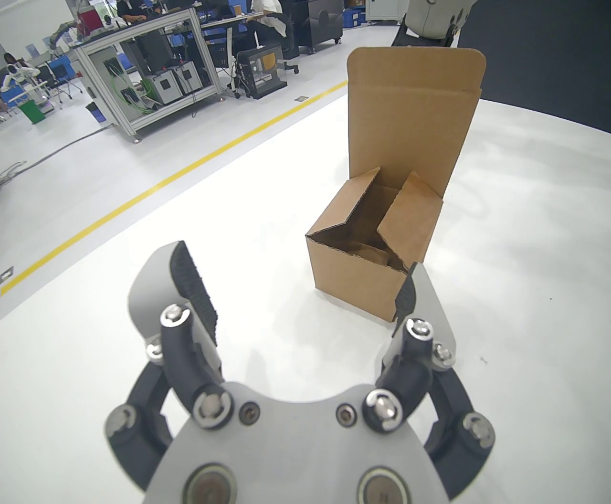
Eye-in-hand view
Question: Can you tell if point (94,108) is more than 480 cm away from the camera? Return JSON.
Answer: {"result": false}

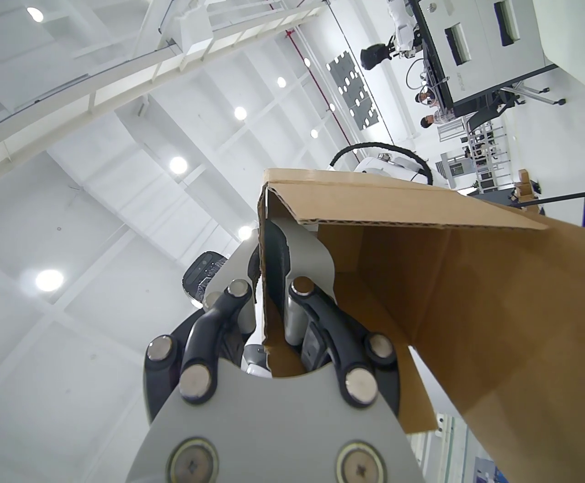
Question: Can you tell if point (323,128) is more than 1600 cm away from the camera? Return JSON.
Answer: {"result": false}

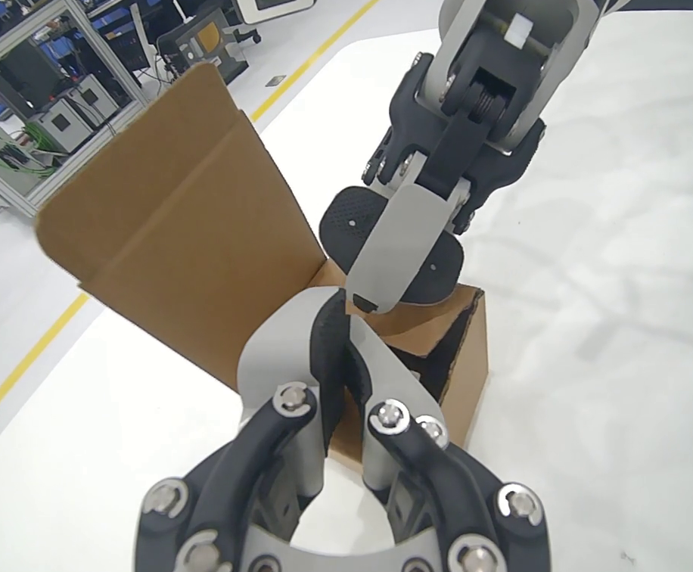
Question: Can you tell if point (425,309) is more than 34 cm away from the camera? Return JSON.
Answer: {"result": false}

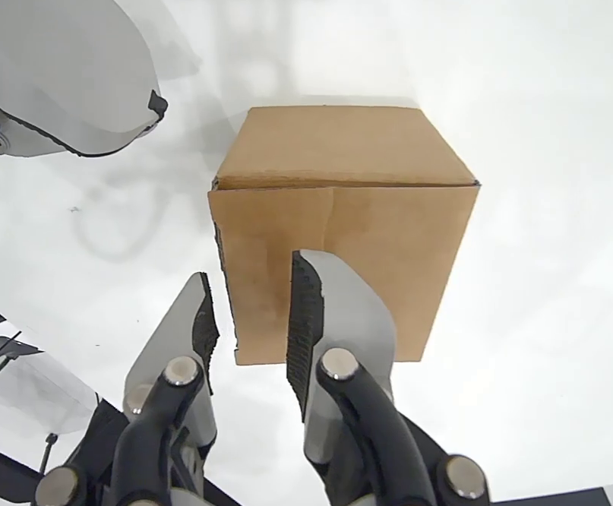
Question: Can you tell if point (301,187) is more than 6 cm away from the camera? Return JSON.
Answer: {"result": true}

